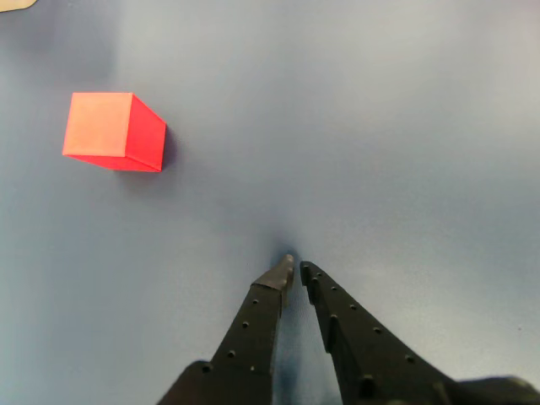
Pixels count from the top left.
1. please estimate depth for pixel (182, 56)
16.5 centimeters.
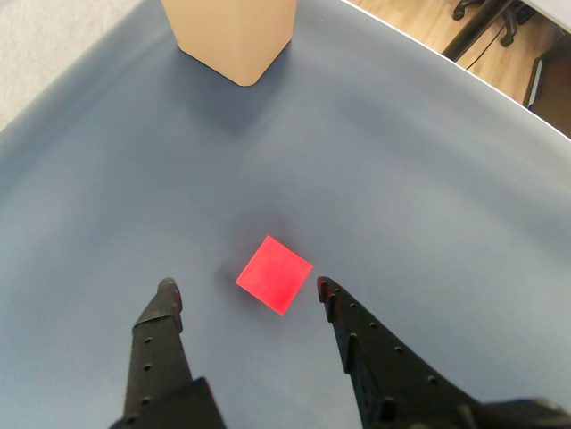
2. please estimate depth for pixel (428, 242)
20.2 centimeters.
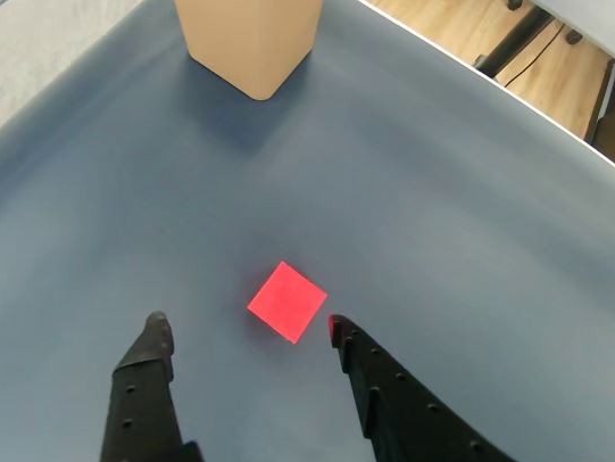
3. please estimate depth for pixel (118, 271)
18.5 centimeters.
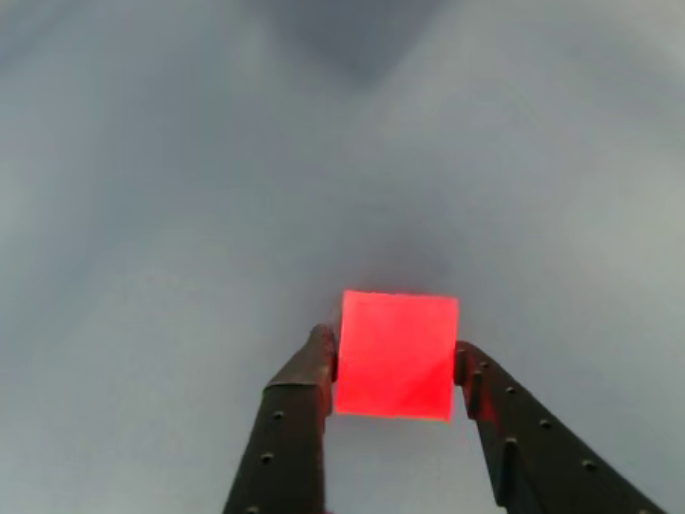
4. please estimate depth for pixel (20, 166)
16.7 centimeters.
